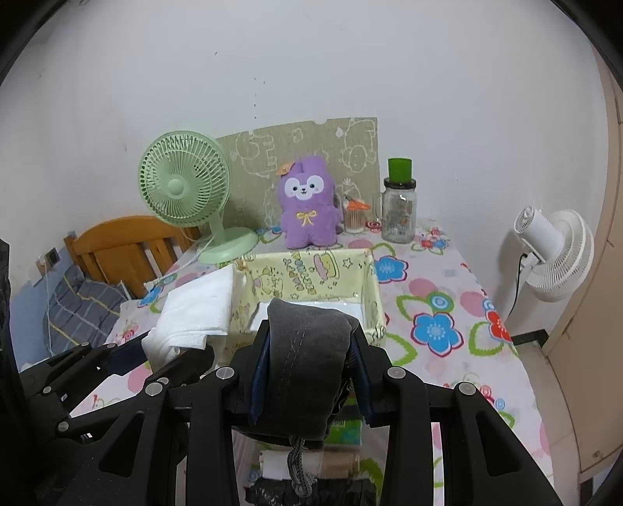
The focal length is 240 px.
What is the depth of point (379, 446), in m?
0.19
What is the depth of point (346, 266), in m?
0.33
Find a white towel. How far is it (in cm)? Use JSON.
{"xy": [195, 317], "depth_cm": 12.3}
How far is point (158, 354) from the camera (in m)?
0.11
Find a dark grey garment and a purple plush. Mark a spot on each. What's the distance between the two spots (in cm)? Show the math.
Dark grey garment: pixel (310, 339), depth ≈ 9.5 cm
Purple plush: pixel (310, 216), depth ≈ 51.6 cm
Gap across the image ≈ 13.8 cm
Depth gap = 51.6 − 9.5 = 42.1 cm
Total distance = √(gap across the image² + depth gap²) = √(13.8² + 42.1²) = 44.3 cm
